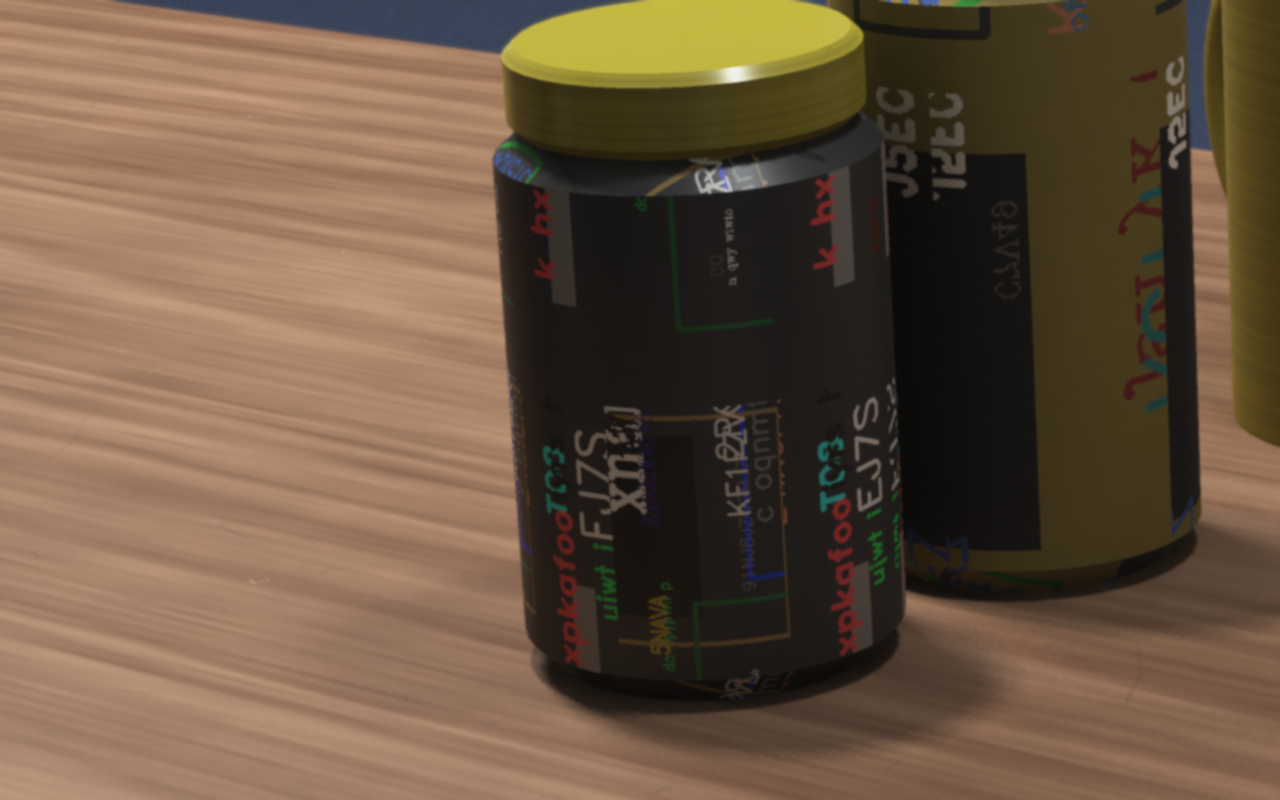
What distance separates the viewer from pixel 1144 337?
0.917m

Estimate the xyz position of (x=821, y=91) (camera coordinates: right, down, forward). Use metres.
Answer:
(0.031, -0.052, 0.860)

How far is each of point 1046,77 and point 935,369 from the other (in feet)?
0.191

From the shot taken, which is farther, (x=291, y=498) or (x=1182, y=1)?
(x=291, y=498)

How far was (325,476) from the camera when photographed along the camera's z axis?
102.3 centimetres

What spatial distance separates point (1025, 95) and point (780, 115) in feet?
0.200

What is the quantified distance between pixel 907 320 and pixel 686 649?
8.1cm

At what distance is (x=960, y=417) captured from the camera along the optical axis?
0.916 metres

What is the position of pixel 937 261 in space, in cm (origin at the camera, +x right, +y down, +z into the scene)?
(5.3, -2.5, 90.9)

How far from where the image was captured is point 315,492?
3.323 ft

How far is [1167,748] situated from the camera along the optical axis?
0.849 meters

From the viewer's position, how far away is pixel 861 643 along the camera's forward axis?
0.886 metres

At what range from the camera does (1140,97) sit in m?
0.905

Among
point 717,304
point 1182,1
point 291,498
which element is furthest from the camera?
point 291,498

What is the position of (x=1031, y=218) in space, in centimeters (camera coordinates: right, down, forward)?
(7.0, -3.2, 90.3)

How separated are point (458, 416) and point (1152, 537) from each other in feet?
0.609

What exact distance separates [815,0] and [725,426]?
3893mm

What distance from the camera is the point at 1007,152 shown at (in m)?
0.899

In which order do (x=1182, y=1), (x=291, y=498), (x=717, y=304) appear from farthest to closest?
(x=291, y=498) → (x=1182, y=1) → (x=717, y=304)

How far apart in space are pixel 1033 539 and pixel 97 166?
0.430 m

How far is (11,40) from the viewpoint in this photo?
1436 millimetres

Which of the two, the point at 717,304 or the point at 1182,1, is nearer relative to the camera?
the point at 717,304
